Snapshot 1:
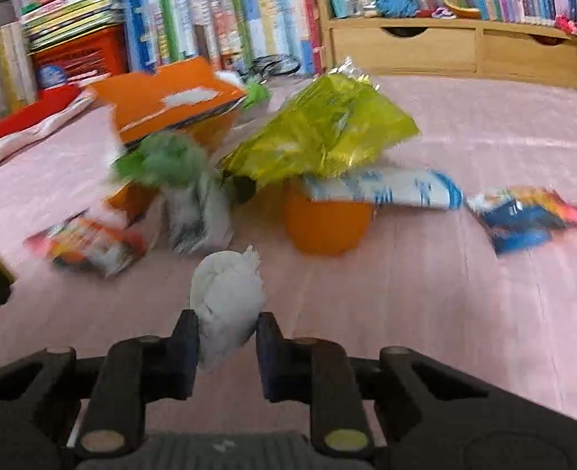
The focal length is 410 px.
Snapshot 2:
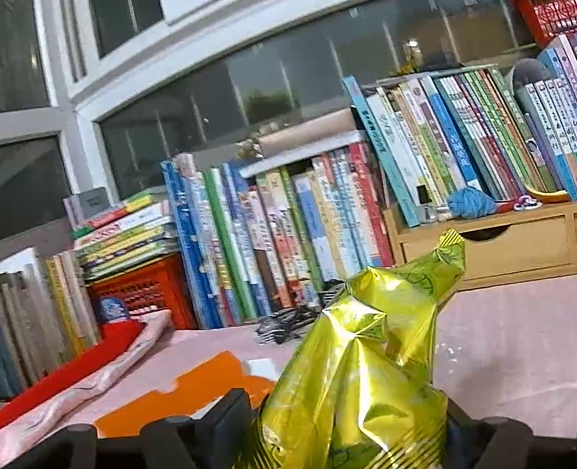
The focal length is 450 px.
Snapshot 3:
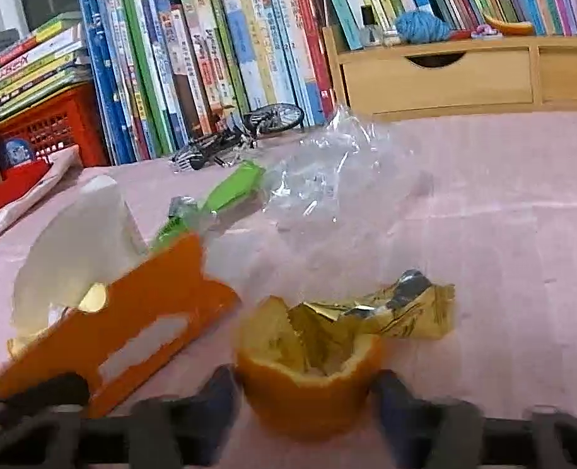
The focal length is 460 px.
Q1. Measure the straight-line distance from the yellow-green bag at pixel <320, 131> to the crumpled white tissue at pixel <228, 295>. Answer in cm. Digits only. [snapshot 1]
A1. 14.3

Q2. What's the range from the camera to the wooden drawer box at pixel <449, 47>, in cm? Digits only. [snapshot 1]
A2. 57.8

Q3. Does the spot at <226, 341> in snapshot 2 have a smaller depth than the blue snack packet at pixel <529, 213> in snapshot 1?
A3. no

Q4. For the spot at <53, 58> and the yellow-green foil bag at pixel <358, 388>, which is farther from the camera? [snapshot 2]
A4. spot at <53, 58>

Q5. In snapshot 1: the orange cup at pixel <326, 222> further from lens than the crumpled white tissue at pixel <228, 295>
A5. yes

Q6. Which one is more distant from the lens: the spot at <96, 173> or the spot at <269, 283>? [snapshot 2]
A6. spot at <96, 173>

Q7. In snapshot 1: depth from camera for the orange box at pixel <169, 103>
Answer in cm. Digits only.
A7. 25.6

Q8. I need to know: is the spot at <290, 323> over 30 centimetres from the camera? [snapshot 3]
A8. no

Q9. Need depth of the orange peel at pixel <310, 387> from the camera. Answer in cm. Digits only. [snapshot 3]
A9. 13.0

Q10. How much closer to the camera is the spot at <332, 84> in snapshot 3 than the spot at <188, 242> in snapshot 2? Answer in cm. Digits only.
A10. 17.7

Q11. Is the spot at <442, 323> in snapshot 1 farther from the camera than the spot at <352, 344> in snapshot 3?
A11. yes

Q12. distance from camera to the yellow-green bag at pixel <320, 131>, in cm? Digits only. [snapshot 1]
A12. 23.1

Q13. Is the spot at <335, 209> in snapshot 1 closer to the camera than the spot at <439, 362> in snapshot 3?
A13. no

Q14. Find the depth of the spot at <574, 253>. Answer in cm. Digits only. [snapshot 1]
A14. 21.7

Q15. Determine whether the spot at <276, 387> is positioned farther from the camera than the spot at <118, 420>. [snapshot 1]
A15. yes

